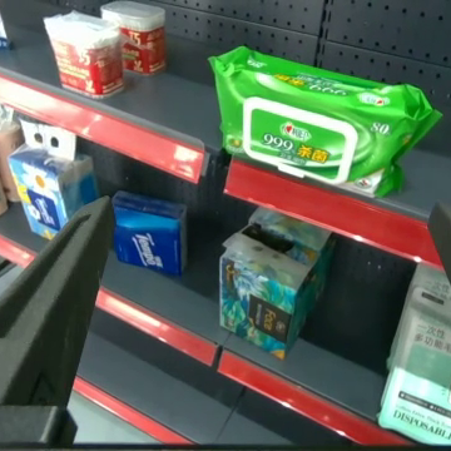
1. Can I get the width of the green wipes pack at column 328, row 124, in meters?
0.104 meters
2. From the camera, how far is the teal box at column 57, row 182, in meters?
0.799 meters
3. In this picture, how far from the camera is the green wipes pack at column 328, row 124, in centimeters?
37.1 centimeters
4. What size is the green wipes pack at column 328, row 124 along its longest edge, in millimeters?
190 millimeters
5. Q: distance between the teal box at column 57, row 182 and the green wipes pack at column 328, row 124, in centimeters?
61.2 centimeters
